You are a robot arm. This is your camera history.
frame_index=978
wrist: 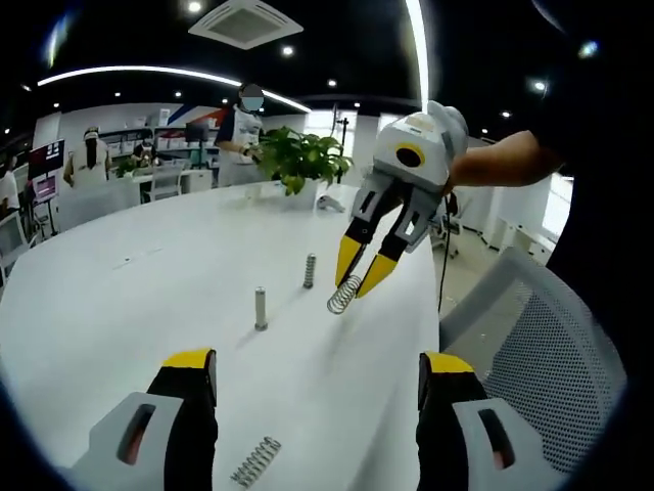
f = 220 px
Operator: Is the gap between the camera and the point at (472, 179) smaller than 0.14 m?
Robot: no
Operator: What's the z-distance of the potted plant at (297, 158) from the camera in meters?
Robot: Approximately 0.743 m.
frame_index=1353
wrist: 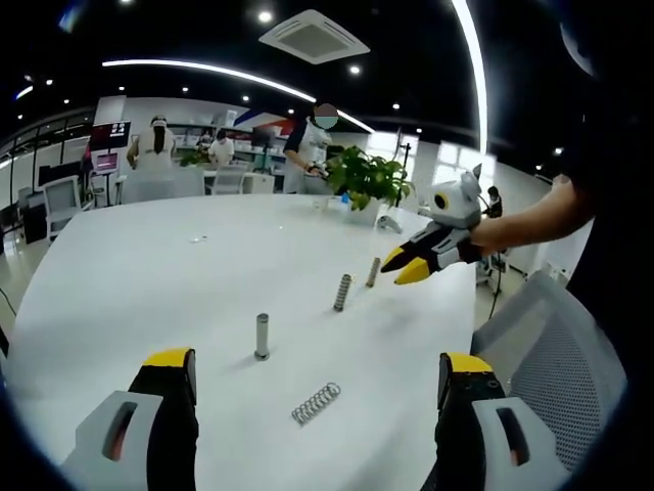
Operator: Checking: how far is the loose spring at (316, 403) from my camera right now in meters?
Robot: Depth: 0.166 m.
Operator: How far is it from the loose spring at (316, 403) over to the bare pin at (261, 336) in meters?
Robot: My estimate is 0.084 m.
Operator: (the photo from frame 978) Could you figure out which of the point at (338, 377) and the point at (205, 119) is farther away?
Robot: The point at (205, 119), I'd say.
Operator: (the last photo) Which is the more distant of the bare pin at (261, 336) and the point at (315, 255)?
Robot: My answer is the point at (315, 255).
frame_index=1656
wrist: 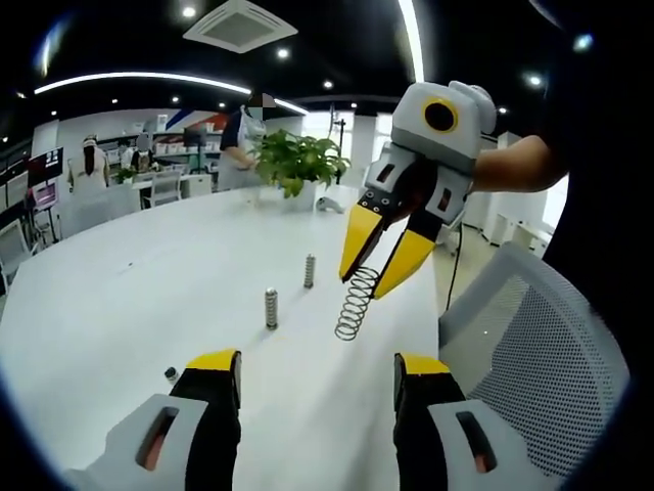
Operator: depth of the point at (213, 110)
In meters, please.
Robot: Its depth is about 4.068 m.
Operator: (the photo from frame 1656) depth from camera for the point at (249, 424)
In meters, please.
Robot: It's roughly 0.139 m from the lens.
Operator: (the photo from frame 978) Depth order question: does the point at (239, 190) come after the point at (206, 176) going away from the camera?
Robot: no
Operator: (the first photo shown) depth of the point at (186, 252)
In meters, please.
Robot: Depth: 0.404 m.
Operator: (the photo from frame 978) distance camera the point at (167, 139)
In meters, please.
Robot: Depth: 3.409 m.
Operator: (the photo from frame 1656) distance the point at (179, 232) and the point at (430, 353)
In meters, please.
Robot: That's roughly 0.676 m.
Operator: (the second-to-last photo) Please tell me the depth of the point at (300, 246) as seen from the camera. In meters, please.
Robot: Estimated at 0.542 m.
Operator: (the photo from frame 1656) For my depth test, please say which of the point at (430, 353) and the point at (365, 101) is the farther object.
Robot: It's the point at (365, 101).
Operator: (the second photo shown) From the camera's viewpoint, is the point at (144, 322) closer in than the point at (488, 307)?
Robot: yes
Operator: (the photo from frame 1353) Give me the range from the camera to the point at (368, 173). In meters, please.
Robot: Somewhere near 0.821 m.
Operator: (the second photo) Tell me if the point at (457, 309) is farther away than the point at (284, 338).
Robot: yes
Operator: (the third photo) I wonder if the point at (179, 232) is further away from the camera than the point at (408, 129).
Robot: yes
